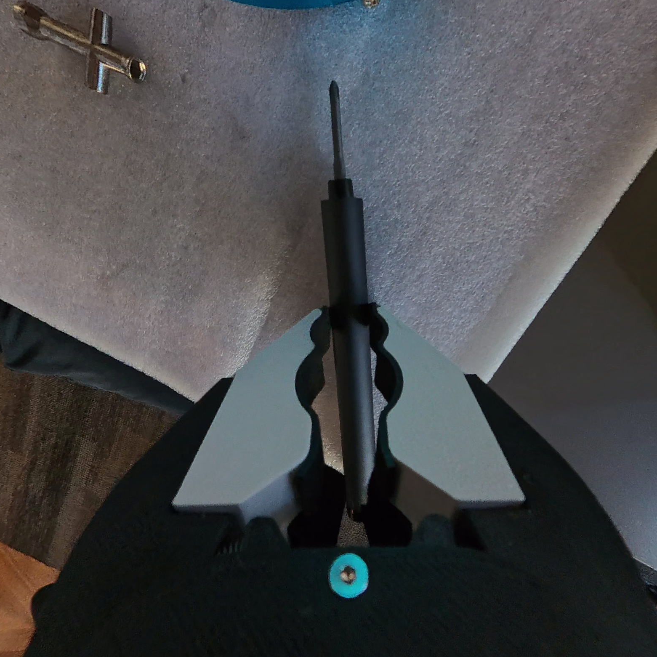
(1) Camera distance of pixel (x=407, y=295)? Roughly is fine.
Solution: Approximately 15 cm.
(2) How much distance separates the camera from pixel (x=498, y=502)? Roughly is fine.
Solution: It's 6 cm away.
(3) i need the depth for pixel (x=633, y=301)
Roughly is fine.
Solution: Approximately 13 cm.
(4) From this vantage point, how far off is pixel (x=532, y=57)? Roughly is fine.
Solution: 12 cm or so.
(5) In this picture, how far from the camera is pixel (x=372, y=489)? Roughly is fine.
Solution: It's 16 cm away.
